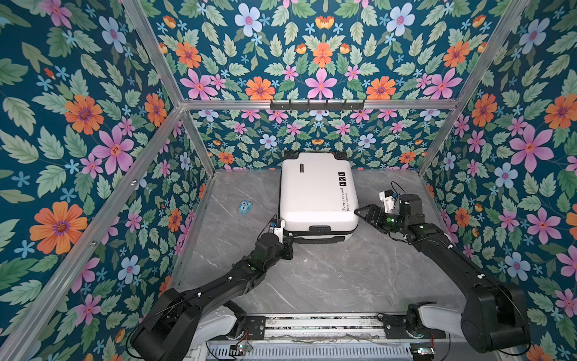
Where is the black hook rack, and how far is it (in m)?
(289, 106), 0.929 m
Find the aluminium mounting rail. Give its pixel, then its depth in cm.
(277, 327), 76.5 cm
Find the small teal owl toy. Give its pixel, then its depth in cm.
(245, 207), 105.0 cm
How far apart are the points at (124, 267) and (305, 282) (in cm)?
60.1
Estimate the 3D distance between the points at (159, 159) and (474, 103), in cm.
125.8
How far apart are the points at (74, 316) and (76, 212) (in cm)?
25.5
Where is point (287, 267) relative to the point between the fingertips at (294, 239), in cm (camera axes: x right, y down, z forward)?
-2.8, 11.9, 2.4
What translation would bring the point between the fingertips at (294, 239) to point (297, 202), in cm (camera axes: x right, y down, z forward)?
1.3, -14.5, -2.7
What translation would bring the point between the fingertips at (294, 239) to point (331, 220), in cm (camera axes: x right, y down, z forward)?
14.1, -8.1, -4.8
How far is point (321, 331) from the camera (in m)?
0.749
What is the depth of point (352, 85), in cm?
89.8
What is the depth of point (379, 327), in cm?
76.4
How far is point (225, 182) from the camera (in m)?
1.185
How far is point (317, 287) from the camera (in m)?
0.840
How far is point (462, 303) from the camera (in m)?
0.805
